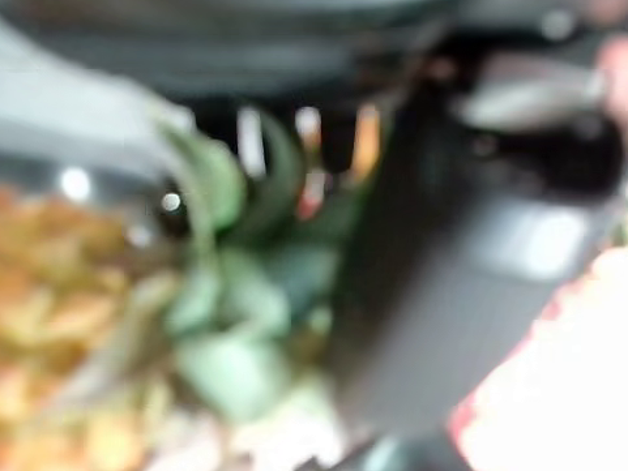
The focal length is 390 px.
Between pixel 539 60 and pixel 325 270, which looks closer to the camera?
pixel 539 60

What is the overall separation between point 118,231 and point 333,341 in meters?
0.05

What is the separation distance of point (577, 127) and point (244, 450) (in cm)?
8.1

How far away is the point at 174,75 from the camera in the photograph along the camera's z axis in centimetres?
5.8

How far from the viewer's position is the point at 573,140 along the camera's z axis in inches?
1.90

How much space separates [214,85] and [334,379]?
5.5cm

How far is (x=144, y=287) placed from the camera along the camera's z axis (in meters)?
0.07

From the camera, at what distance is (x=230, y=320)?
0.08 metres

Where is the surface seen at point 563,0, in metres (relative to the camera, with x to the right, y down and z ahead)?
(0.028, -0.026, 0.044)

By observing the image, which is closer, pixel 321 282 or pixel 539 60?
pixel 539 60

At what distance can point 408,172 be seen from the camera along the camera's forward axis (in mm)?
51

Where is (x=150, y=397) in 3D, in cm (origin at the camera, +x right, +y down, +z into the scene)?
(-3.1, 3.1, 7.6)

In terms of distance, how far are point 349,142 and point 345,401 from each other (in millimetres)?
70

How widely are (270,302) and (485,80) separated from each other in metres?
0.05

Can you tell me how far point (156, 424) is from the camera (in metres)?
0.08

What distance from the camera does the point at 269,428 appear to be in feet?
0.26

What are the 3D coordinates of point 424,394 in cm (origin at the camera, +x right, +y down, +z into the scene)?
(1.8, 2.6, 6.5)

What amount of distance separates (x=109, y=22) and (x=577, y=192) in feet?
0.19

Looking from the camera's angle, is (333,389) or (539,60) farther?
(333,389)

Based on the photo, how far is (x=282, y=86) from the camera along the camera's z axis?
6.1 cm

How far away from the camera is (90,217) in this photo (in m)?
0.08
